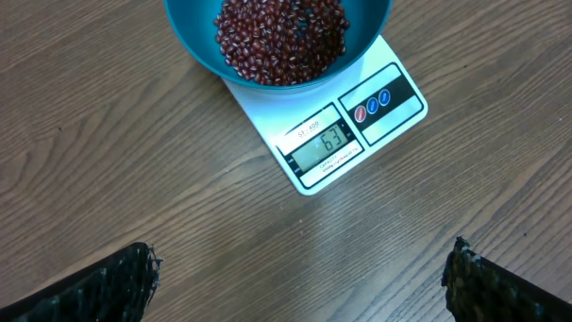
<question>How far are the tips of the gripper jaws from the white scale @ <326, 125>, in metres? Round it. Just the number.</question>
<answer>0.20</answer>
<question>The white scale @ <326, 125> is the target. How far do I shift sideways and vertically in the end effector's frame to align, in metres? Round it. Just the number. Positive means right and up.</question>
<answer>(0.02, -0.03)</answer>
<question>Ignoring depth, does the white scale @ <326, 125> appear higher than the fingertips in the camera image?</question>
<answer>yes</answer>
